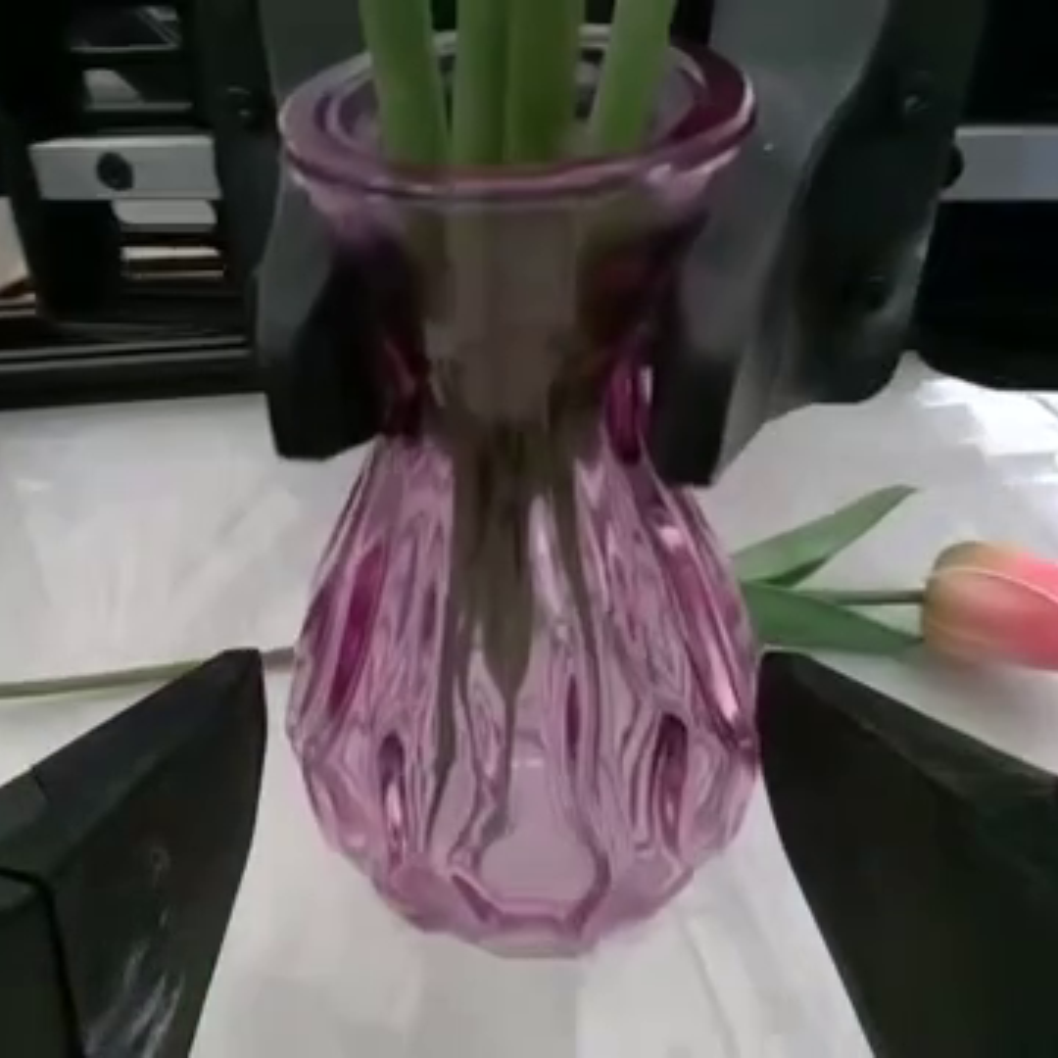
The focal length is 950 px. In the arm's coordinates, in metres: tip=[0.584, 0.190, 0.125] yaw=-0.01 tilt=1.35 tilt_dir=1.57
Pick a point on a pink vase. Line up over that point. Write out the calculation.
Pink vase: pixel (518, 615)
Spot straight below the gripper: (514, 694)
Offset right in the image ≈ 0.000 m
Offset up in the image ≈ -0.011 m (as if seen from straight overhead; perspective puts the point's pixel above the landing spot)
Image right, in the arm's axes = (cos(yaw), sin(yaw)) = (cos(-0.01), sin(-0.01)) = (1.000, -0.010)
Image up, in the arm's axes = (-sin(yaw), cos(yaw)) = (0.010, 1.000)
Move = offset right * image right + offset up * image up = 0.000 * (1.000, -0.010) + (-0.011) * (0.010, 1.000) = (0.000, -0.011) m
New position = tip + move = (0.584, 0.190) + (0.000, -0.011) = (0.584, 0.179) m
Distance to move = sqrt(0.000^2 + (-0.011)^2) = 0.011 m
Already lined up (within 0.02 m)? 0.011 < 0.02, so yes
